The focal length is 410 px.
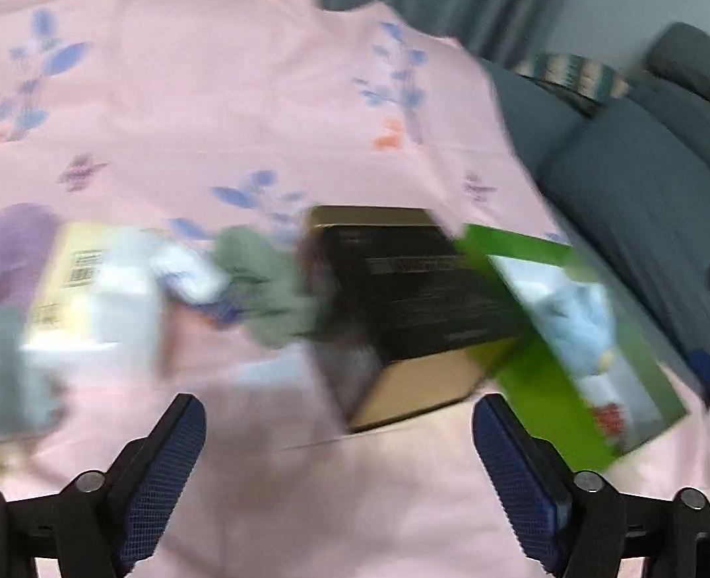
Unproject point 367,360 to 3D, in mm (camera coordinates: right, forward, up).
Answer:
(7, 229, -40)

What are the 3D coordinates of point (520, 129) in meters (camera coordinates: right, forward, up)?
(0.366, 0.796, 0.349)

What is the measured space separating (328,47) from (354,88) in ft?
0.261

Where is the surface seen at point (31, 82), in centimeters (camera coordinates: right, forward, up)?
(-43.4, 36.6, 28.0)

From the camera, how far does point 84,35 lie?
37.9 cm

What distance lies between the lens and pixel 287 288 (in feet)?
0.824

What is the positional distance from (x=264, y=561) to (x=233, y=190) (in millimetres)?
366

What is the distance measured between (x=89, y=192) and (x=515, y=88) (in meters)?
0.856

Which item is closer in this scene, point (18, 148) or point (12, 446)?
point (12, 446)

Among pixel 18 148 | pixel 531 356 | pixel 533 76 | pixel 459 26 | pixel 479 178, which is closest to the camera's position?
pixel 531 356

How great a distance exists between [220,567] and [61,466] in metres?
0.113

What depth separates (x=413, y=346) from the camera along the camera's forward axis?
22.2 cm

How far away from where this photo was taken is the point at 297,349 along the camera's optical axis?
307 mm

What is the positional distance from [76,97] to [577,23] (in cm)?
150.5

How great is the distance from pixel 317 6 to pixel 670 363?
852 mm

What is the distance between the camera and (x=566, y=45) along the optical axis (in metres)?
1.123

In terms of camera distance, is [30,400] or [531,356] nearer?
[30,400]

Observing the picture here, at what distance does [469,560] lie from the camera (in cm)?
21.9

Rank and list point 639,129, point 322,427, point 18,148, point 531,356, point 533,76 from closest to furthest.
point 322,427
point 531,356
point 18,148
point 639,129
point 533,76

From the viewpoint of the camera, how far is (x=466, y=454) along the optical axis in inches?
11.05

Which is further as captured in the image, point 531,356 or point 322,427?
point 531,356

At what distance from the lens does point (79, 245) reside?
240 mm

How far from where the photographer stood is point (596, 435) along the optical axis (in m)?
0.239
